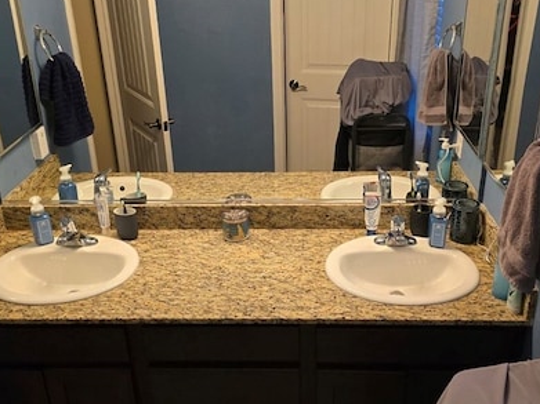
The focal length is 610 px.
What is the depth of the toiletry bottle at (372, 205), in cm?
206.6
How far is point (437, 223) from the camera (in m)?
1.972
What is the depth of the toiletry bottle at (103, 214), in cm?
211.5
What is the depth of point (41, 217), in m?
2.039
